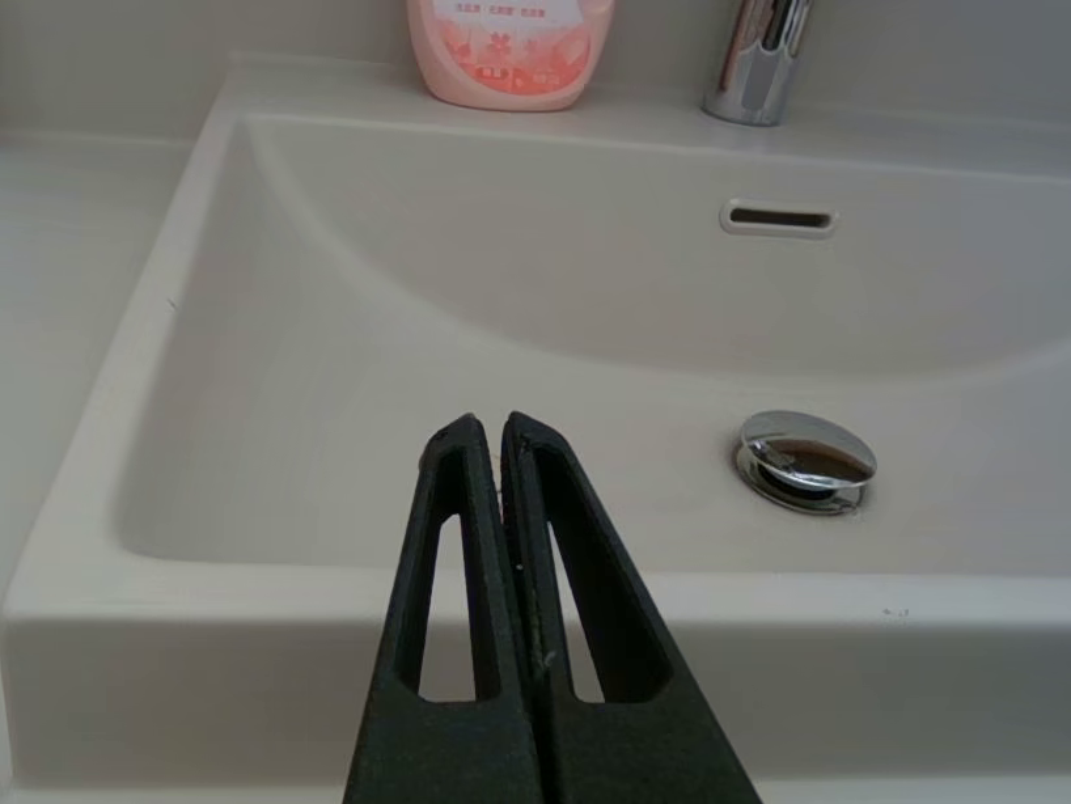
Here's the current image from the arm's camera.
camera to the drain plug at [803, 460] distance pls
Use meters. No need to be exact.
Approximately 0.43 m
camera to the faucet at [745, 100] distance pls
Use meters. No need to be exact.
Approximately 0.50 m
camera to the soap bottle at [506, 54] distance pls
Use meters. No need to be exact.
Approximately 0.46 m
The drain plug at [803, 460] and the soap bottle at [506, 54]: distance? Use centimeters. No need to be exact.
Approximately 27 cm
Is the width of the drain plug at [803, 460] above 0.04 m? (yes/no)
Yes
